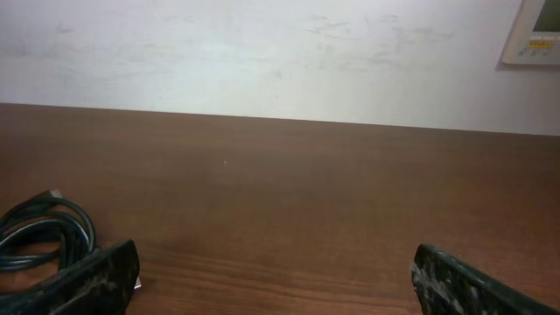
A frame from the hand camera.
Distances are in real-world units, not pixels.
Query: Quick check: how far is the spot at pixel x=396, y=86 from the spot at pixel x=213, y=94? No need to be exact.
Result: 38 cm
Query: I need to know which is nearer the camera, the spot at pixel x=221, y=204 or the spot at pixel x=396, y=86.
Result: The spot at pixel x=221, y=204
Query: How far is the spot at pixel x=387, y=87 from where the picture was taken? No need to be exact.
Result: 57 cm
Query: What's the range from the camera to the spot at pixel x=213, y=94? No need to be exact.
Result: 62 cm
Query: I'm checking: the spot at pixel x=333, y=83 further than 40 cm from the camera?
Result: Yes
